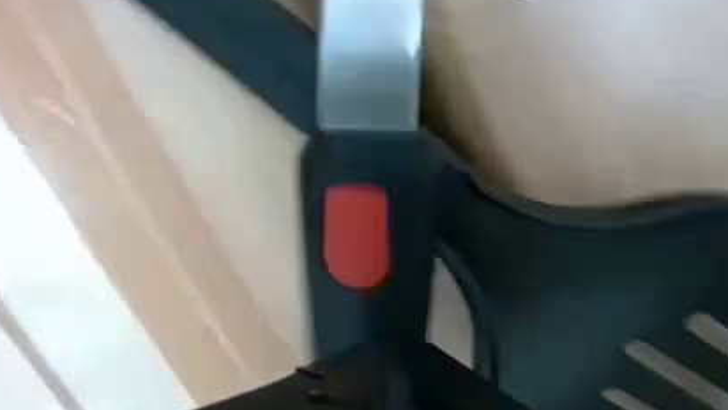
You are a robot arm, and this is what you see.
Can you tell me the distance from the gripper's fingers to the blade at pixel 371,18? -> Estimated at 6.9 cm.
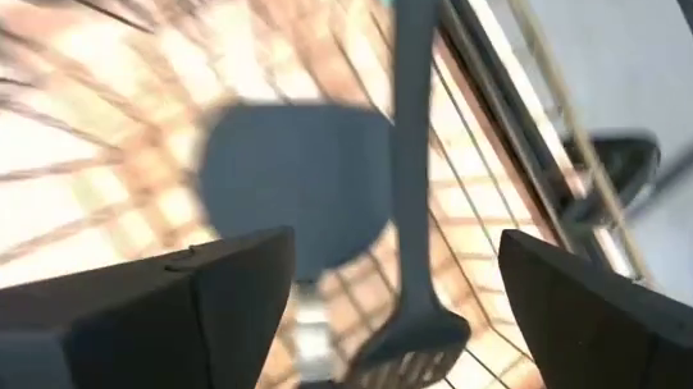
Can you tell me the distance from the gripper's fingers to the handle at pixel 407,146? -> Estimated at 8.3 cm.
